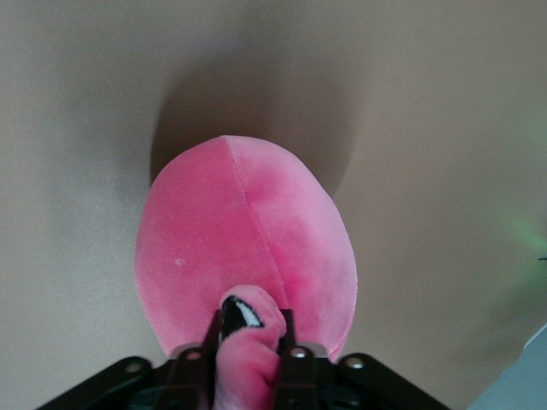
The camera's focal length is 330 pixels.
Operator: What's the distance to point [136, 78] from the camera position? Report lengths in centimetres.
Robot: About 20.4 cm.
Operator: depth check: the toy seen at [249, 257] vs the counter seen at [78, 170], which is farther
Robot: The counter.
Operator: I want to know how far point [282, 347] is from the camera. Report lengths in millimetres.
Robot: 127 mm.
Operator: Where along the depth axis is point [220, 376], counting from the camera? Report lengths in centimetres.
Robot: Depth: 11.1 cm.
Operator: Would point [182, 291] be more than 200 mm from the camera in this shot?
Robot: No.
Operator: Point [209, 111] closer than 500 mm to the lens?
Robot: Yes.
